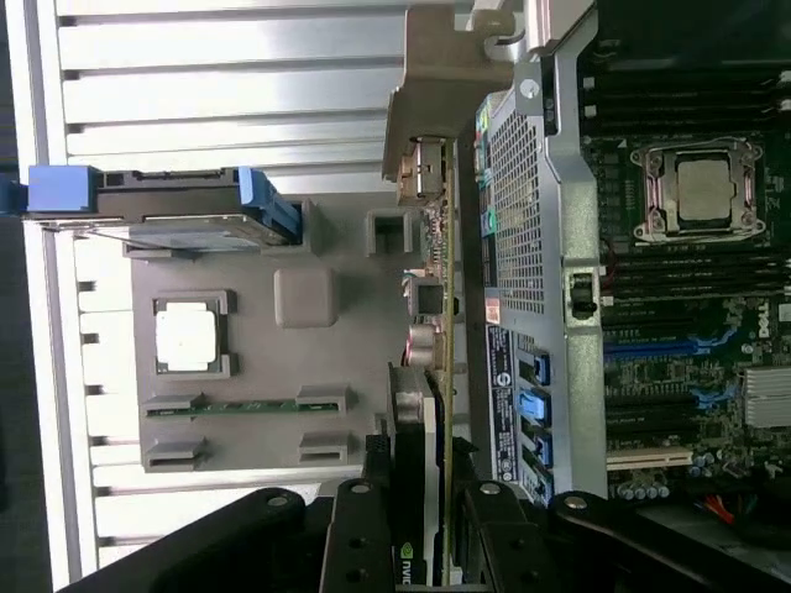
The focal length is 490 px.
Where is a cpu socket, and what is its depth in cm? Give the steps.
Position in the image: (698, 182)
Edges: (645, 192), (754, 189)
Span in pixels = √((754 - 645)² + (192 - 189)²) = 109 px
Physical span ≈ 8.3 cm
Depth = focal length · physical span / span in pixels = 490 · 8.3 / 109 = 37.3 cm
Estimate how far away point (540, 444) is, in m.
0.246
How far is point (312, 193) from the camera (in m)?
0.374
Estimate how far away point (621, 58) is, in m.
0.345
